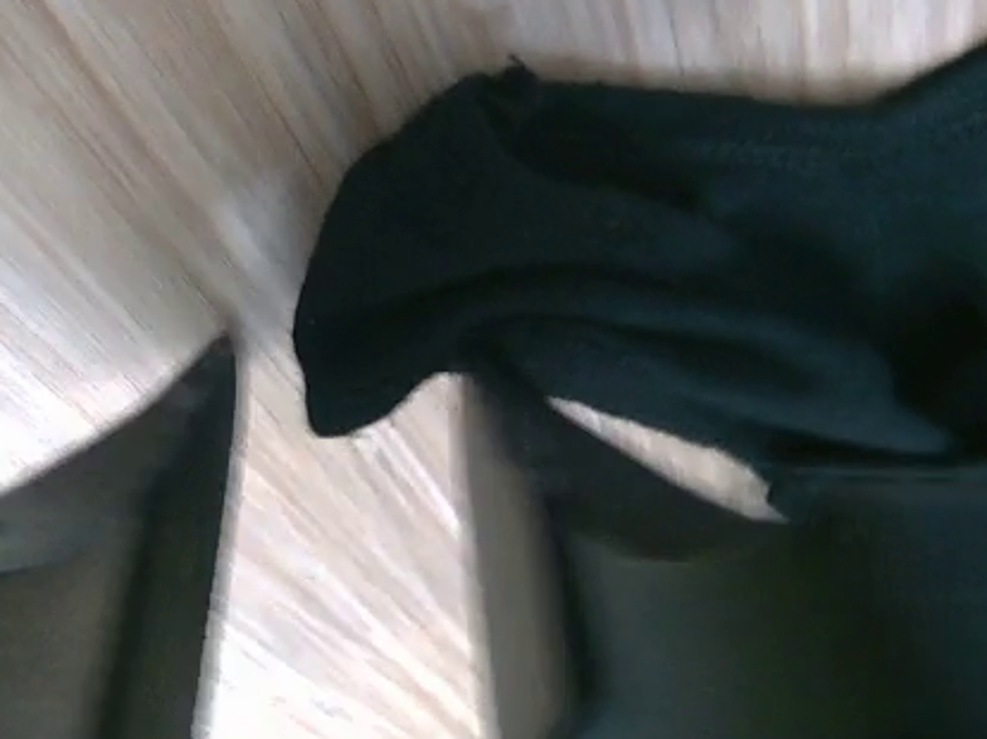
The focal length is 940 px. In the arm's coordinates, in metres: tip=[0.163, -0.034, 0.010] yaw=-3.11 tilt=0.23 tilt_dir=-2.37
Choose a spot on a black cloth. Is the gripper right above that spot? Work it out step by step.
Black cloth: at (888, 280)
Spot straight below the gripper: (353, 358)
Offset right in the picture ≈ 0.090 m
Offset up in the picture ≈ 0.006 m
Picture right, in the arm's axes = (cos(yaw), sin(yaw)) = (cos(-3.11), sin(-3.11)) = (-1.000, -0.032)
Picture up, in the arm's axes = (-sin(yaw), cos(yaw)) = (0.032, -1.000)
Move = offset right × picture right + offset up × picture up = 0.090 × (-1.000, -0.032) + 0.006 × (0.032, -1.000) = (-0.090, -0.009) m
New position = tip + move = (0.163, -0.034) + (-0.090, -0.009) = (0.073, -0.043) m
Length of the move = √((-0.090)² + (-0.009)²) = 0.090 m
Lined up (within 0.02 m)? 0.090 ≥ 0.02, so no
